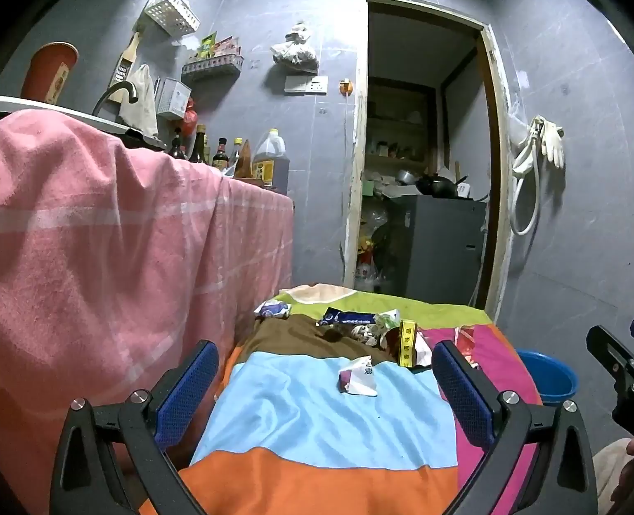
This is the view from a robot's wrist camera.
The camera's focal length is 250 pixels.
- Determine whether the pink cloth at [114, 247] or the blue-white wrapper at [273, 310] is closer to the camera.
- The closer one is the pink cloth.
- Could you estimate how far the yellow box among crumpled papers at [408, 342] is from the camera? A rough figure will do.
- 29 centimetres or so.
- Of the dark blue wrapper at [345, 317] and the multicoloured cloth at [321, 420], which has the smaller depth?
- Going with the multicoloured cloth.
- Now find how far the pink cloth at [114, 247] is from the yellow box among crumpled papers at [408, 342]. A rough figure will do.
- Around 32 centimetres.
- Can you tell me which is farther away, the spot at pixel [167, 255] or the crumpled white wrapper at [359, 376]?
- The crumpled white wrapper at [359, 376] is further away.
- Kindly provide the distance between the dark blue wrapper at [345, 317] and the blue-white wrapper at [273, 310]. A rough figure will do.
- Somewhere around 12 centimetres.
